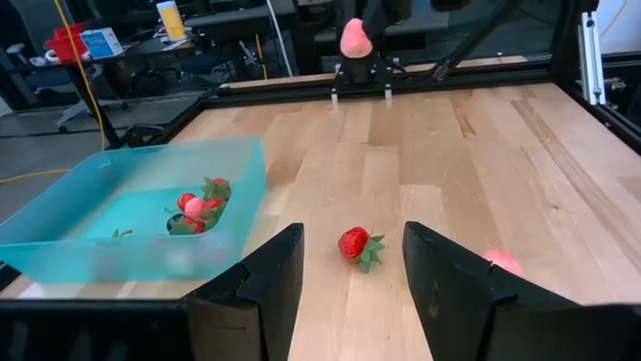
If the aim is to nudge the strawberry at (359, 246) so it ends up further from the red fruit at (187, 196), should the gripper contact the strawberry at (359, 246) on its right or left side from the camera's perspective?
left

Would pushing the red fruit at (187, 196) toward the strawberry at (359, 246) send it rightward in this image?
yes

